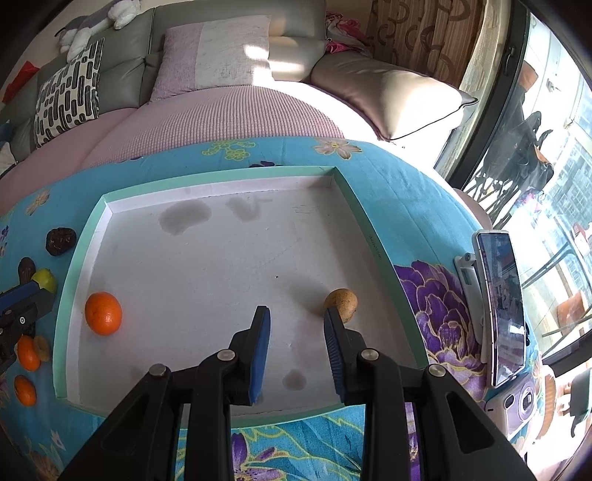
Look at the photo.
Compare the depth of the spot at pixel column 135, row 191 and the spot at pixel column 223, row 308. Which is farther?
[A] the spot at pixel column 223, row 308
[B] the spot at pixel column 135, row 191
[B] the spot at pixel column 135, row 191
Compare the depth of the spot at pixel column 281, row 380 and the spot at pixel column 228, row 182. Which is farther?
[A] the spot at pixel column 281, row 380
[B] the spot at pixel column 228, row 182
[B] the spot at pixel column 228, row 182
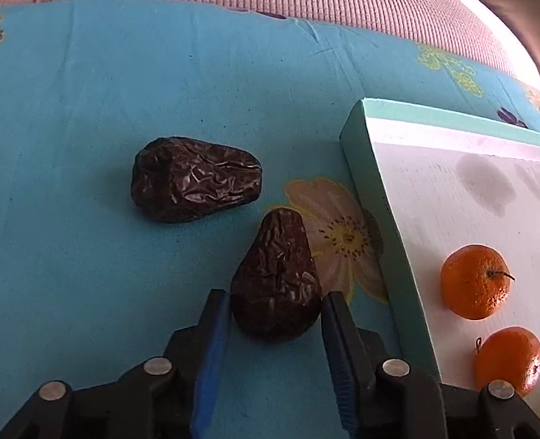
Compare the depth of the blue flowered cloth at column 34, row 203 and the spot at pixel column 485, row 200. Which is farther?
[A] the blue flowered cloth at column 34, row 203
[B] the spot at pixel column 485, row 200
[B] the spot at pixel column 485, row 200
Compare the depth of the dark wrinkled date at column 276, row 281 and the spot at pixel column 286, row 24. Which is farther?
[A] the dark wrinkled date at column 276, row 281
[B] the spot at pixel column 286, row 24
[B] the spot at pixel column 286, row 24
